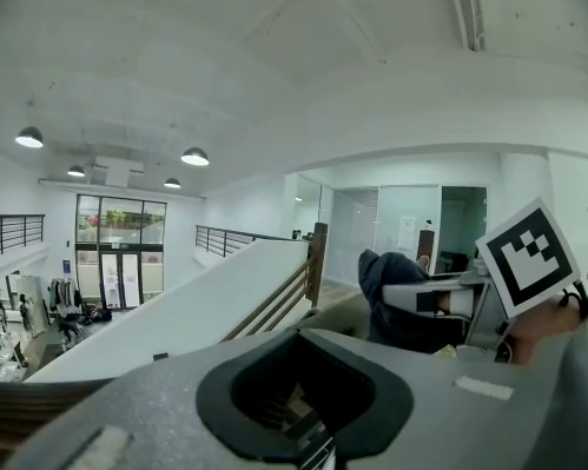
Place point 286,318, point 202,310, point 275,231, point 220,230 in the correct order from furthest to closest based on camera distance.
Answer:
1. point 220,230
2. point 275,231
3. point 286,318
4. point 202,310

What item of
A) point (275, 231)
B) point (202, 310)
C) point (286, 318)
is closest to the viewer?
point (202, 310)

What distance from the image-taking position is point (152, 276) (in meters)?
5.875

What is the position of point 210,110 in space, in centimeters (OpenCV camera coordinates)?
(-164.7, -249.0, 297.1)

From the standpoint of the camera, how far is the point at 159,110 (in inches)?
108.45

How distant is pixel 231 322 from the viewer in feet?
5.460

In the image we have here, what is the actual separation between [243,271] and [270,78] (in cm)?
295.3

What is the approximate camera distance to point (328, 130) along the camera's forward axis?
2310 millimetres

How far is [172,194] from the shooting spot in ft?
19.124

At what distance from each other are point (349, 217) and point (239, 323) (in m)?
3.427

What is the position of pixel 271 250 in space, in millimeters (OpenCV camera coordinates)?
(-254, 173, 2007)

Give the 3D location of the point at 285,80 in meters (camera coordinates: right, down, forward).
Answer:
(-0.136, -2.497, 2.390)

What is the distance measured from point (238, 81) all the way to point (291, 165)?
1.722 metres

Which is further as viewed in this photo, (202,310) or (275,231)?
(275,231)

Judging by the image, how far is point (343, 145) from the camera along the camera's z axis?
2139 mm

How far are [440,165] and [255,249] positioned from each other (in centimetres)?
364.5

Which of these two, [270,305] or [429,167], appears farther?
[429,167]

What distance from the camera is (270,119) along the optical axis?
10.741 feet

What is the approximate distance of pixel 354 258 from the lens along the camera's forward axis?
4.040 meters

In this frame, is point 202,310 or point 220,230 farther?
point 220,230

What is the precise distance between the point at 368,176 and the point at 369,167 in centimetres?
18.8

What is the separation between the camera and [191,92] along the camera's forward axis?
2.497 meters

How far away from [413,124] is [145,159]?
263.34 inches
